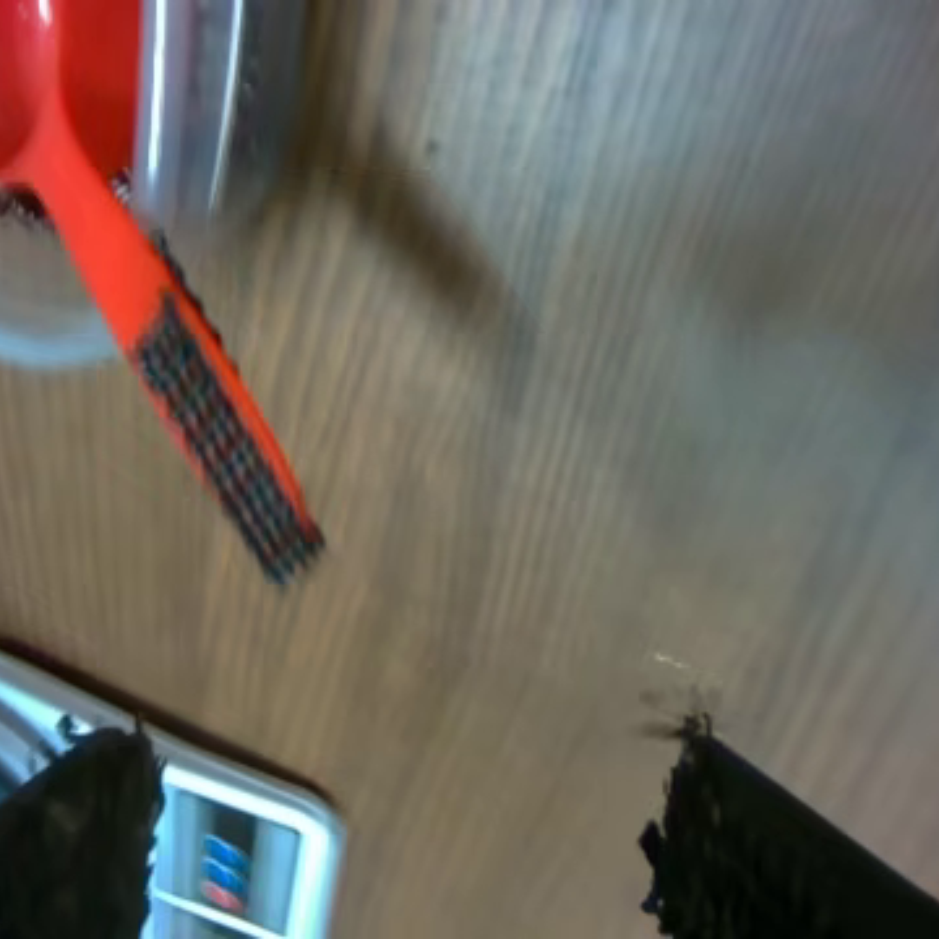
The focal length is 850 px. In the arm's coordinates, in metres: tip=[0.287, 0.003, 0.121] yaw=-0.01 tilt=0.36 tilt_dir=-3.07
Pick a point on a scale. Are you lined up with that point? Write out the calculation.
Scale: pixel (249, 851)
Where the gripper would land: (619, 384)
Error right in the image ~ -0.111 m
Error up in the image ~ -0.191 m
Image right, in the arm's axes = (cos(yaw), sin(yaw)) = (cos(-0.01), sin(-0.01)) = (1.000, -0.010)
Image up, in the arm's axes = (-sin(yaw), cos(yaw)) = (0.010, 1.000)
Move = error right * image right + error up * image up = -0.111 * (1.000, -0.010) + (-0.191) * (0.010, 1.000) = (-0.113, -0.190) m
Target = tip + move = (0.287, 0.003) + (-0.113, -0.190) = (0.174, -0.187) m
Distance to move = sqrt((-0.113)**2 + (-0.190)**2) = 0.221 m
Lined up (within 0.02 m)? 0.221 >= 0.02, so no
